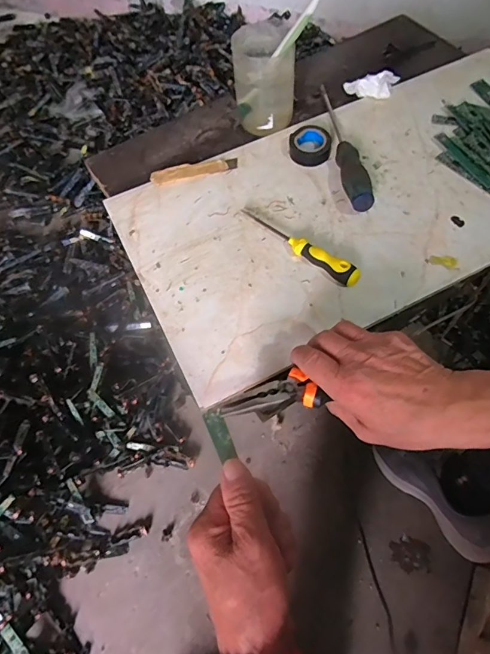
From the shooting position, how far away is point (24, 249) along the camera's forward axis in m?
1.013

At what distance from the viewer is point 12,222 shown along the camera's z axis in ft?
3.435

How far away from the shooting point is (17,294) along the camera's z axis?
938 millimetres

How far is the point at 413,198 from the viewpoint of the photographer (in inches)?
19.14

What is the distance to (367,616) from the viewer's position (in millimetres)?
652

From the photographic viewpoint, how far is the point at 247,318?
43.0cm

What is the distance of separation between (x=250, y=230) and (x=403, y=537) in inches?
23.14

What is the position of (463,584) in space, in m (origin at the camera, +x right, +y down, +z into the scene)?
(0.357, 0.419, 0.664)

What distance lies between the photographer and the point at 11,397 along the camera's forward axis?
78.3 cm

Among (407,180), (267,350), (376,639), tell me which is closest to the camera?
(267,350)

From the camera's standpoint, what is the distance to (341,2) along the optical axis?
3.597 feet

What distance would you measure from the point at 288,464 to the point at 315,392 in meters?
0.492

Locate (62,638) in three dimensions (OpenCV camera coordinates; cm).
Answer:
(-29.0, 49.7, 67.4)

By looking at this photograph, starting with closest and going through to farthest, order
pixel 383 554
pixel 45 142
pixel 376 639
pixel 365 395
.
pixel 365 395 < pixel 376 639 < pixel 383 554 < pixel 45 142

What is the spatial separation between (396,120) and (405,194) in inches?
4.79

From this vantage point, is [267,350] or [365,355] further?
[267,350]

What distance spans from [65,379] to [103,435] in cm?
14.2

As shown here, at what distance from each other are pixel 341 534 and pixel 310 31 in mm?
1258

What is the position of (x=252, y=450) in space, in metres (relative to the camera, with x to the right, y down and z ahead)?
(0.015, 0.234, 0.792)

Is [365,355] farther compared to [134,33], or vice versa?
[134,33]

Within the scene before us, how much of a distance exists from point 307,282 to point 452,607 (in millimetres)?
599

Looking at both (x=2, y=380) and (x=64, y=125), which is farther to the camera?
(x=64, y=125)

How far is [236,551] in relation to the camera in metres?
0.257
